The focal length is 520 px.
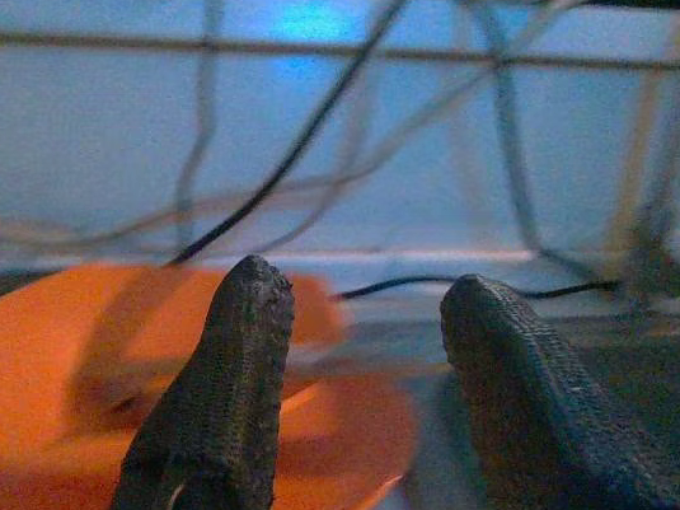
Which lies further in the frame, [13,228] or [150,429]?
[13,228]

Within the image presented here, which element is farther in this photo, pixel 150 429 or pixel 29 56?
pixel 29 56

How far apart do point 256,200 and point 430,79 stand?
6.31 inches

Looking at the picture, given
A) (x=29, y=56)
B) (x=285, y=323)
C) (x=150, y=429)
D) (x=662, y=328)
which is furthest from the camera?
(x=662, y=328)

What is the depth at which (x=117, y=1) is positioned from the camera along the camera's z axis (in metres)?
0.34

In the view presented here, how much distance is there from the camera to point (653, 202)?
0.42m

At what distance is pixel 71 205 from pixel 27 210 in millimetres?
33

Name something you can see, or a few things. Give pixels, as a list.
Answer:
- orange plates (20, 411)

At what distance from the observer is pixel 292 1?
0.36 m

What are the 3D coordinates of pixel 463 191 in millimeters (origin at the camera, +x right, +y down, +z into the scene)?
(101, -52, 429)

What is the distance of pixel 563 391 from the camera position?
0.07 meters

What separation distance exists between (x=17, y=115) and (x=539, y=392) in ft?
1.33

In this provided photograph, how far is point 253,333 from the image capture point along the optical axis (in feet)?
0.25

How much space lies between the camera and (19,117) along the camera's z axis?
1.184ft

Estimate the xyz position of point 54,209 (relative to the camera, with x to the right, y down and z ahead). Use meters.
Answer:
(-0.215, -0.034, 0.383)

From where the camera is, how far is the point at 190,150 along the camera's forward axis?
1.241 ft

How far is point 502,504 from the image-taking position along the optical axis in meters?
0.07

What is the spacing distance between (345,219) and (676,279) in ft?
0.86
